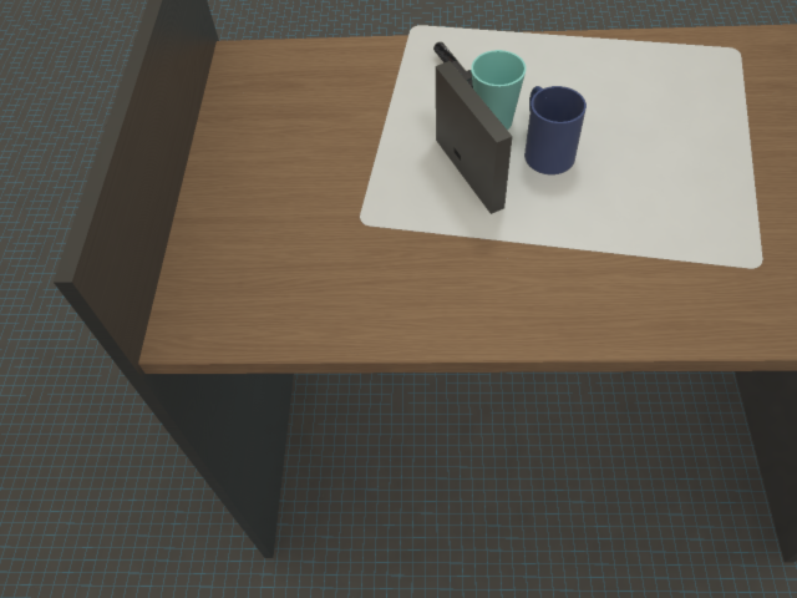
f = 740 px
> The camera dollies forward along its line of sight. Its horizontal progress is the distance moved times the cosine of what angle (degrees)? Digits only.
56
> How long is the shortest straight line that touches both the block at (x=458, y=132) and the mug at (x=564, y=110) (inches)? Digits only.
2.8
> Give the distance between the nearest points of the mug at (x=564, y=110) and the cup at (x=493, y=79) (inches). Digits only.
0.6
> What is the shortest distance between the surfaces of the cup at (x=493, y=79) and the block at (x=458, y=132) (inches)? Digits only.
1.4
